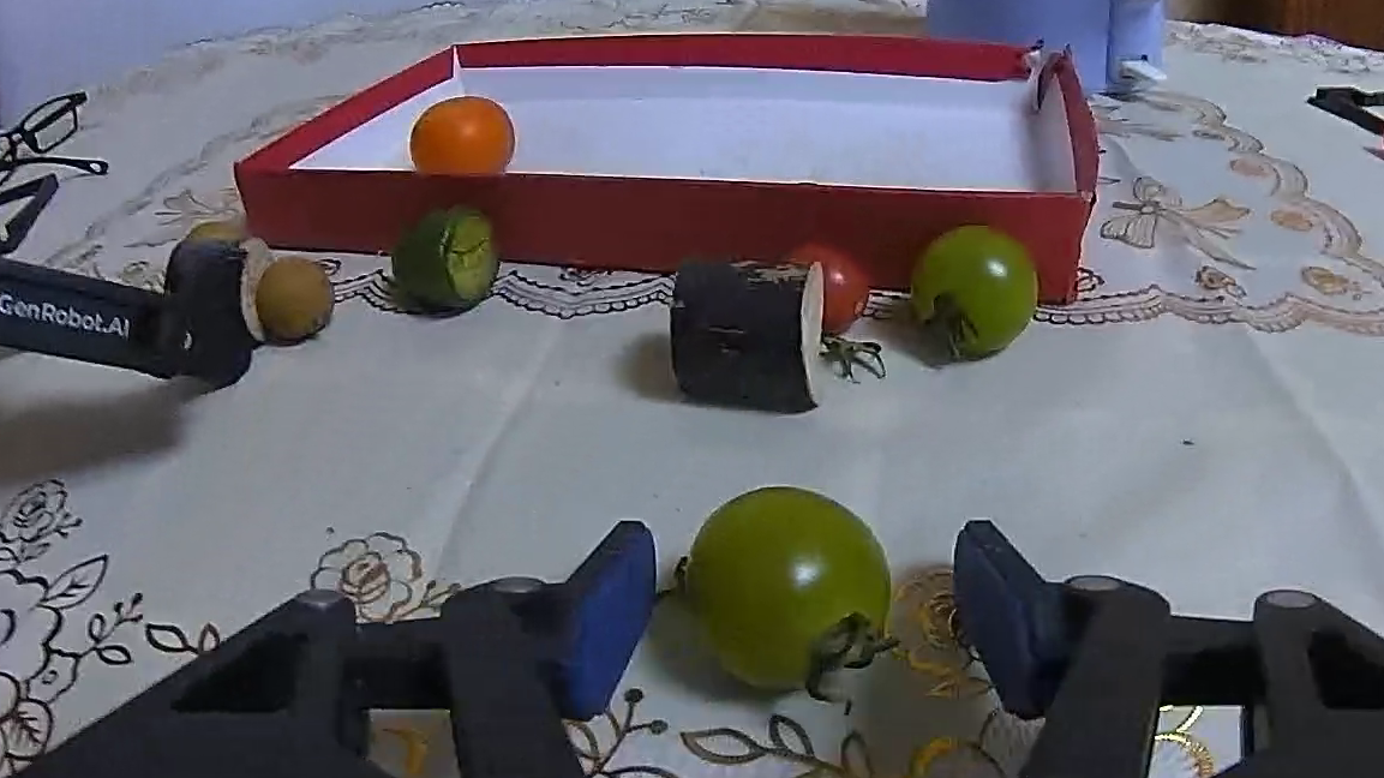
1. For the longest reach from an image edge to the green tomato near (971, 293), should the arm enter from the left or right edge?
(A) left
(B) right
A
2. Drag the green tomato near (971, 293) horizontally toward the nearest side edge of the frame. Which of its sides is at the back, right or left?
(A) left
(B) right
A
